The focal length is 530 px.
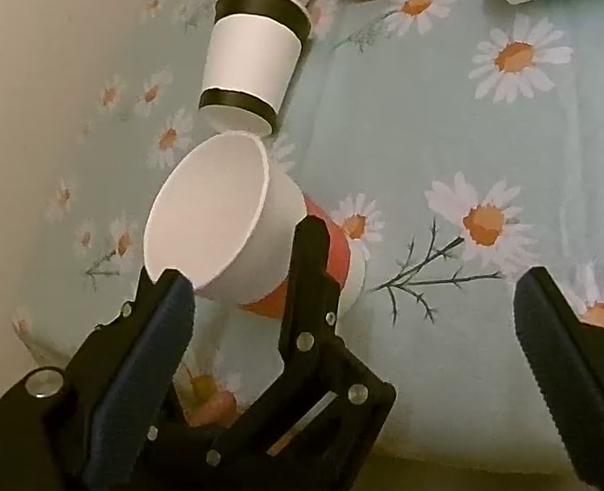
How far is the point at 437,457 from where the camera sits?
8.62 inches

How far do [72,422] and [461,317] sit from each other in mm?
185

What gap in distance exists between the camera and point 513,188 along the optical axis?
23.4 cm

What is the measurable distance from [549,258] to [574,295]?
0.021m

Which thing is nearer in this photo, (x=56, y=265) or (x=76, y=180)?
(x=56, y=265)

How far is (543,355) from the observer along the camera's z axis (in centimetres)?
9.5

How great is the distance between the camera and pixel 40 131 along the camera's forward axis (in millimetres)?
840

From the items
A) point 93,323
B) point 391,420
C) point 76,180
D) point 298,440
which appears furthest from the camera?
point 76,180

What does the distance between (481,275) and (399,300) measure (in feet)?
0.137

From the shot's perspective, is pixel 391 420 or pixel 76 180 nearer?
pixel 391 420

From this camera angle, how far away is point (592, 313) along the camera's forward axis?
19.0 cm

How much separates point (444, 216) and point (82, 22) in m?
0.897

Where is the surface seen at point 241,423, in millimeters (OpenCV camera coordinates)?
(-23, 66, 189)

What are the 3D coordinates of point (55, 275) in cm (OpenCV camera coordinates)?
(-24.8, 3.9, 49.8)

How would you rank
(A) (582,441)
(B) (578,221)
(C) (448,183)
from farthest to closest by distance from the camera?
(C) (448,183), (B) (578,221), (A) (582,441)

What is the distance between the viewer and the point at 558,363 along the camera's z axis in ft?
0.288

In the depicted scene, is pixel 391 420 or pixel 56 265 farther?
pixel 56 265

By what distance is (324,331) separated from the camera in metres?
0.186

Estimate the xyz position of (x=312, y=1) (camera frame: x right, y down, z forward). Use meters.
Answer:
(0.006, -0.200, 0.408)

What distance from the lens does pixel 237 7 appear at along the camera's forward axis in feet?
1.113

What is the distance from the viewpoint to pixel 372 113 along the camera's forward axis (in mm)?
313

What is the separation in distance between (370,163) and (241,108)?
9.4 centimetres

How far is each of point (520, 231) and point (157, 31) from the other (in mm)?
524
